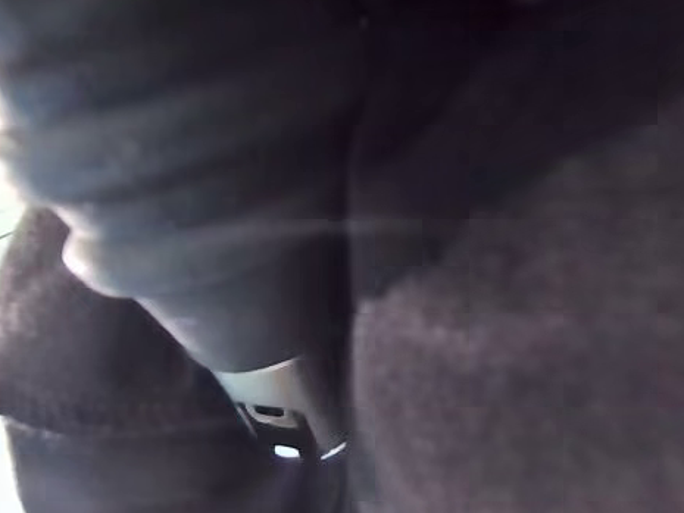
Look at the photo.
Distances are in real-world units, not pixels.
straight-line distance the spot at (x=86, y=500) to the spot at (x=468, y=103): 98 mm
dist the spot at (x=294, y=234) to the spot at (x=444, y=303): 25 mm
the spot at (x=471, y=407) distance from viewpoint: 59 mm
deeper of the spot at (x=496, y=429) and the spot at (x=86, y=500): the spot at (x=86, y=500)
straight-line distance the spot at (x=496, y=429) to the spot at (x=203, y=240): 49 mm
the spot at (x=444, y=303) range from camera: 62 mm
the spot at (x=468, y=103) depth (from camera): 63 mm
